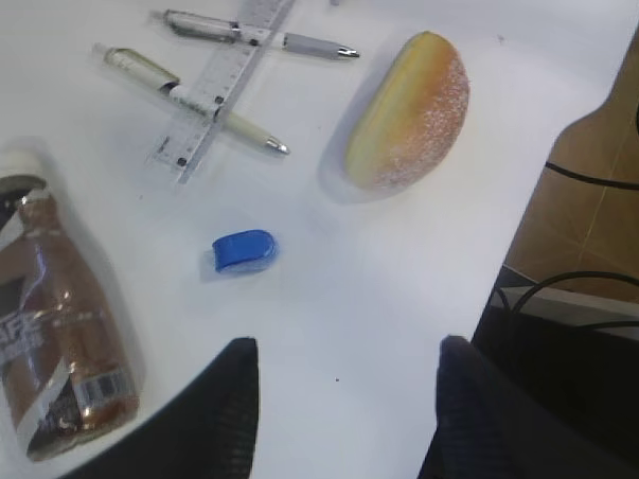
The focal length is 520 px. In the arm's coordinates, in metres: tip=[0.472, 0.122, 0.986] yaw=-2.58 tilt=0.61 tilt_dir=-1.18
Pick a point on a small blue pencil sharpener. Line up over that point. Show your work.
Small blue pencil sharpener: pixel (244, 251)
Where the gripper would land: (301, 364)
Error right in the image ≈ -0.038 m
Error up in the image ≈ 0.064 m
Image right, in the arm's axes = (cos(yaw), sin(yaw)) = (cos(-2.58), sin(-2.58)) = (-0.846, -0.533)
Image up, in the arm's axes = (-sin(yaw), cos(yaw)) = (0.533, -0.846)
Move = error right × image right + error up × image up = -0.038 × (-0.846, -0.533) + 0.064 × (0.533, -0.846) = (0.066, -0.034) m
Goal = tip + move = (0.472, 0.122) + (0.066, -0.034) = (0.538, 0.088) m
Length of the move = √(0.066² + (-0.034)²) = 0.074 m
Lined up already (within 0.02 m)? 0.074 ≥ 0.02, so no
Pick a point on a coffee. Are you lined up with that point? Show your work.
Coffee: pixel (58, 327)
Where the gripper would land: (301, 364)
Error right in the image ≈ -0.125 m
Error up in the image ≈ 0.017 m
Image right, in the arm's axes = (cos(yaw), sin(yaw)) = (cos(-2.58), sin(-2.58)) = (-0.846, -0.533)
Image up, in the arm's axes = (-sin(yaw), cos(yaw)) = (0.533, -0.846)
Move = error right × image right + error up × image up = -0.125 × (-0.846, -0.533) + 0.017 × (0.533, -0.846) = (0.115, 0.052) m
Goal = tip + move = (0.472, 0.122) + (0.115, 0.052) = (0.587, 0.174) m
Length of the move = √(0.115² + 0.052²) = 0.126 m
Lined up (within 0.02 m)? 0.126 ≥ 0.02, so no
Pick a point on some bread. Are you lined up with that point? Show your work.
Bread: pixel (408, 112)
Where the gripper would land: (301, 364)
Error right in the image ≈ 0.058 m
Error up in the image ≈ 0.152 m
Image right, in the arm's axes = (cos(yaw), sin(yaw)) = (cos(-2.58), sin(-2.58)) = (-0.846, -0.533)
Image up, in the arm's axes = (-sin(yaw), cos(yaw)) = (0.533, -0.846)
Move = error right × image right + error up × image up = 0.058 × (-0.846, -0.533) + 0.152 × (0.533, -0.846) = (0.032, -0.160) m
Goal = tip + move = (0.472, 0.122) + (0.032, -0.160) = (0.504, -0.038) m
Length of the move = √(0.032² + (-0.160)²) = 0.163 m
Lined up (within 0.02 m)? 0.163 ≥ 0.02, so no
